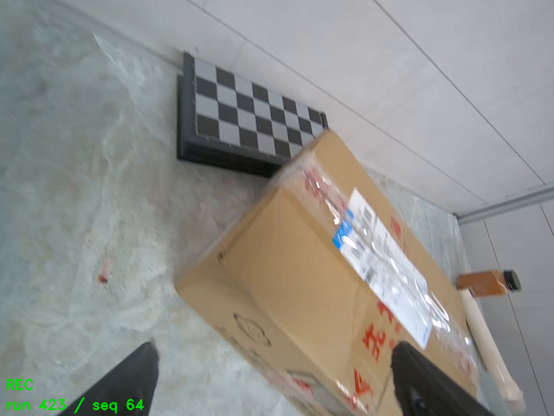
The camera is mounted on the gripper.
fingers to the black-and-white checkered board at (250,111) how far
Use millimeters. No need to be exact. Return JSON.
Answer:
{"estimate_mm": 308}
